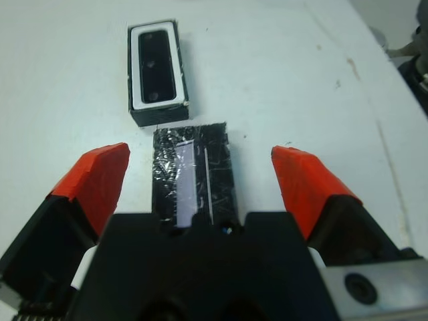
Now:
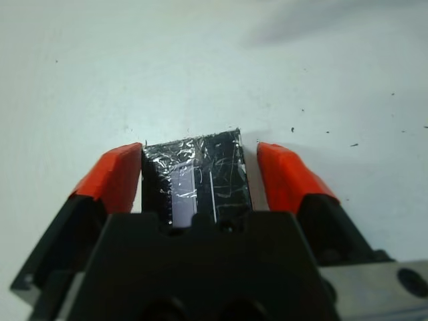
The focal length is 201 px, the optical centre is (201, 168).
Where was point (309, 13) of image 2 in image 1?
out of view
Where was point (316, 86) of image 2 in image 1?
[215, 12]
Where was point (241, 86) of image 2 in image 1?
[180, 13]
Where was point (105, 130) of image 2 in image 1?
[101, 35]
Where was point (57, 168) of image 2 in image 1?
[67, 55]
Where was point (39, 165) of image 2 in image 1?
[53, 56]
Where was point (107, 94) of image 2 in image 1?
[102, 20]
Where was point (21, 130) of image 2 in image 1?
[37, 42]
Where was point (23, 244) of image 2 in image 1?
[40, 94]
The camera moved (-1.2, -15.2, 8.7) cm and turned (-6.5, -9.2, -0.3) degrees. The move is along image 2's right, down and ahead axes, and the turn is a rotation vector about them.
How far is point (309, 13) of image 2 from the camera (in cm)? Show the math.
Same point in image 1: out of view, so can't triangulate
Depth ≈ 12.1 cm
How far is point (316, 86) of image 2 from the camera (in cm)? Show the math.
Same point in image 1: (215, 12)
Lens distortion: small
With the camera's turn undone = (215, 12) rotated by (6.5, 9.2, 0.3) degrees = (252, -33)
Parallax in y = -33 − 86 = -119 px
Pixels from centre = -33 − 168 = -201 px
Depth = (focal length × move down − pixels from centre × move ahead) / parallax = (201 × (-15.2) − (-201) × 8.7) / (-119) = (-3055.2 − (-1748.7)) / (-119) = -1306.5 / (-119) = 11.0 cm
